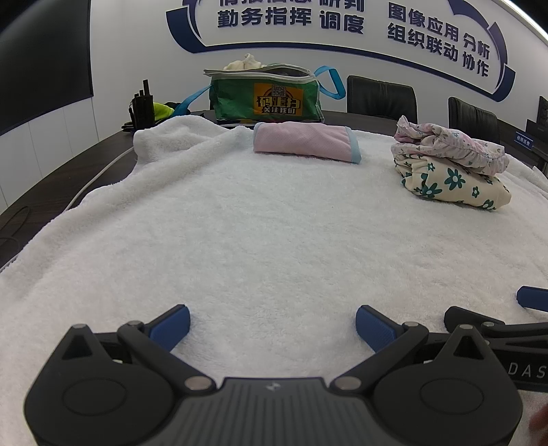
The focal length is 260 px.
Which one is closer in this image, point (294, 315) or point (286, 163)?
point (294, 315)

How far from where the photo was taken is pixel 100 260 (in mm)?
187

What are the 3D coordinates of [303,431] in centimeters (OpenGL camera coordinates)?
(0.6, -3.8, -4.3)

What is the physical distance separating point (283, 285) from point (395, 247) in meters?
0.108

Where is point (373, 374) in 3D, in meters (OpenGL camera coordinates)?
(0.028, -0.036, -0.062)

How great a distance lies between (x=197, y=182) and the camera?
30.3cm

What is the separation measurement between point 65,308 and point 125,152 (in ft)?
1.382

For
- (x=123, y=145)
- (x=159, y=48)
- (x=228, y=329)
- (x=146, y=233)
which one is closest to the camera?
(x=228, y=329)

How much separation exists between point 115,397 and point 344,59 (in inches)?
106.17

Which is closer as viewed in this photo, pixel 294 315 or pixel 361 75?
pixel 294 315

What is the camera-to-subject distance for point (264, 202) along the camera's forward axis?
262 mm

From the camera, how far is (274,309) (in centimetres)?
15.6

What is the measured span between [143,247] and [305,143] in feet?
0.913

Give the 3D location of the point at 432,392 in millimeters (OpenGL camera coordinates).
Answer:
(40, -37, -48)

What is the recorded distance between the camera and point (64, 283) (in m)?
0.162

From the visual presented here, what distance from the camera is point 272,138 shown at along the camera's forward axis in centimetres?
37.2

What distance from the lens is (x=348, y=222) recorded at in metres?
0.235

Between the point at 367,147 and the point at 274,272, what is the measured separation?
37.7cm

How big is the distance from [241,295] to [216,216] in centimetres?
10.3

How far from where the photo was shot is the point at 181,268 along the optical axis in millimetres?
183

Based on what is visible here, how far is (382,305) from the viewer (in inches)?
6.17

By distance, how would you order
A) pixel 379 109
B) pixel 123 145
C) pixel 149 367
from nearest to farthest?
1. pixel 149 367
2. pixel 123 145
3. pixel 379 109
